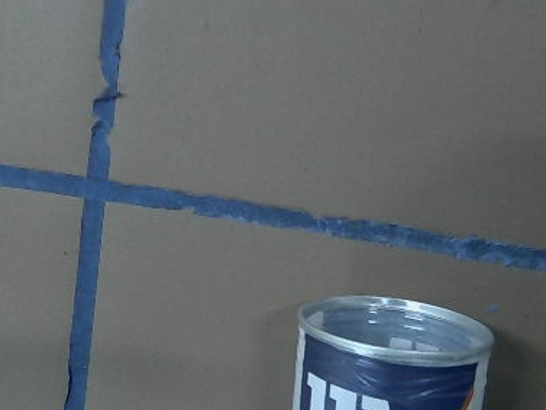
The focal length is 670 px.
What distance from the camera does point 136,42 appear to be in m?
0.308

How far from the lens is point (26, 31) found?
0.313m

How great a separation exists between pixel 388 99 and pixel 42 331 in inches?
7.70

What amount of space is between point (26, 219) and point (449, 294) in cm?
19.9

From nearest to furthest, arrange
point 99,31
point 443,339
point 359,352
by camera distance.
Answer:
point 359,352
point 443,339
point 99,31

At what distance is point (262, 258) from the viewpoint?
310mm

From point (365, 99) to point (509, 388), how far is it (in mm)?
147

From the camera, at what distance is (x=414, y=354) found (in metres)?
0.233

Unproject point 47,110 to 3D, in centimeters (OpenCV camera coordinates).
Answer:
(-10.3, -4.3, 31.6)

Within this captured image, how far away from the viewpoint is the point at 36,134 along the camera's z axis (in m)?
0.317

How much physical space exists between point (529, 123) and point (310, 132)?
3.77 inches

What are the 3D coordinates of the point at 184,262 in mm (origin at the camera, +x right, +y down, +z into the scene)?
(-41, 27, 315)

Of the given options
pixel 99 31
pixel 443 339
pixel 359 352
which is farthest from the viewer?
pixel 99 31

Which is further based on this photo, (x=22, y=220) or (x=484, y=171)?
(x=22, y=220)

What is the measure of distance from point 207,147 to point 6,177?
0.096 metres

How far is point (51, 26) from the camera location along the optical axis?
0.312 meters

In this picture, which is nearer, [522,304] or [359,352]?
[359,352]

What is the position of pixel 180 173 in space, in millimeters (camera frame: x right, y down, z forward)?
(-42, -14, 311)

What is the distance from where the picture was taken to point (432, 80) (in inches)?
11.56

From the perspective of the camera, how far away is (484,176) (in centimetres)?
29.4

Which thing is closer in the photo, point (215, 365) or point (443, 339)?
point (443, 339)

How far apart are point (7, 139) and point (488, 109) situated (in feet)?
0.718

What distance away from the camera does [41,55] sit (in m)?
0.314
